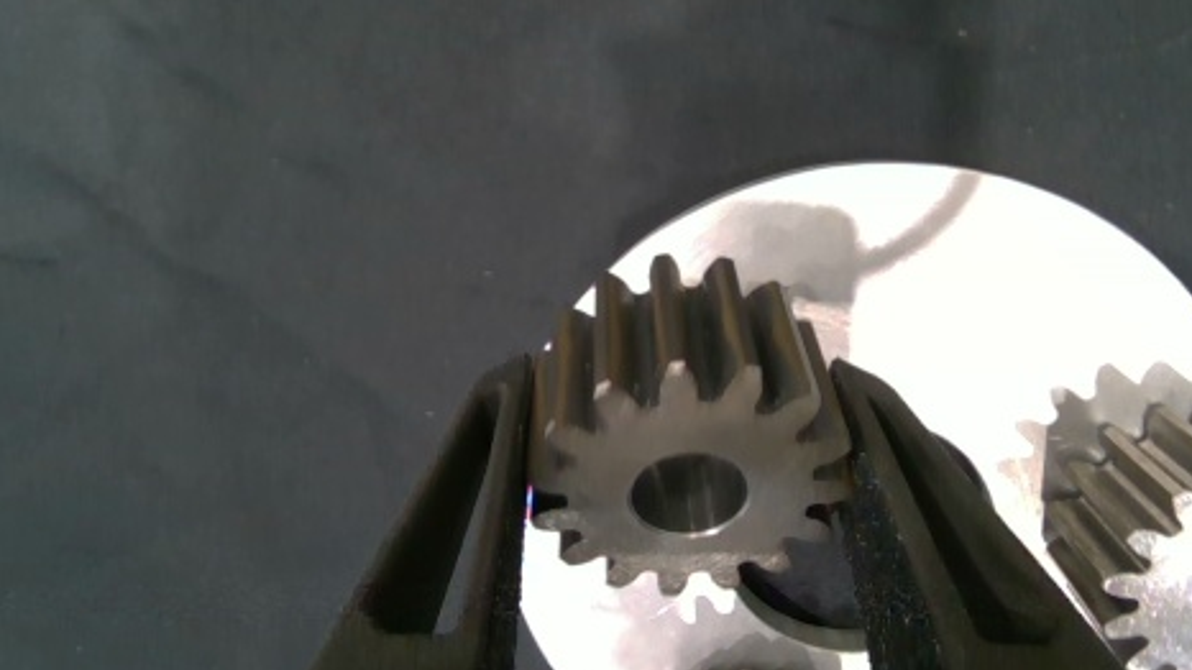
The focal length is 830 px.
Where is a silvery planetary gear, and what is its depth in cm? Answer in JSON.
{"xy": [691, 436], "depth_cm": 10.3}
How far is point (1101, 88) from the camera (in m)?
0.133
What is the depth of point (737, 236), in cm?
14.0
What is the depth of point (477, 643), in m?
0.075
